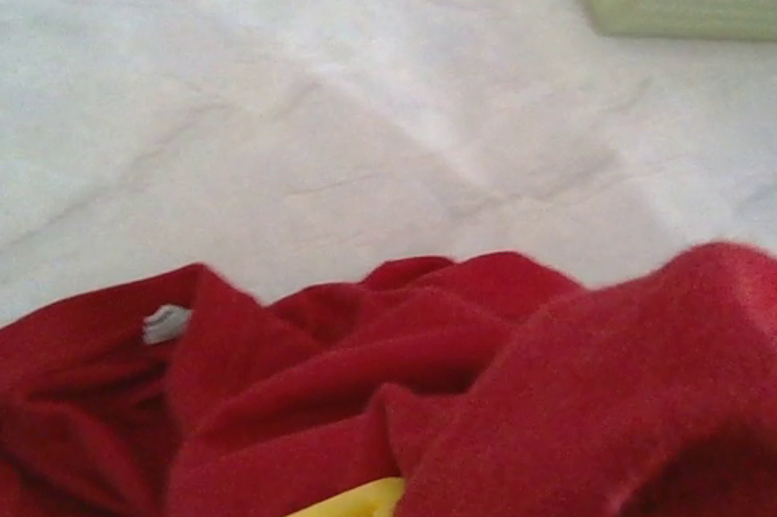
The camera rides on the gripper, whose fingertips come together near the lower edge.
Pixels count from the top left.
For this image, determine the depth of the red cloth at (695,448). Use centimetres. Tell me briefly.
The red cloth at (695,448) sits 5.0 cm from the camera.

in gripper frame, up/down to the red cloth at (695,448) in centimetres? Answer in a sentence.
In the gripper frame, the vertical correction needed to align with the red cloth at (695,448) is 3.8 cm up.

Lateral shift needed to align the end effector with the red cloth at (695,448) in centimetres? Answer in a sentence.
The lateral shift required before the jaws line up with the red cloth at (695,448) is 2.1 cm right.

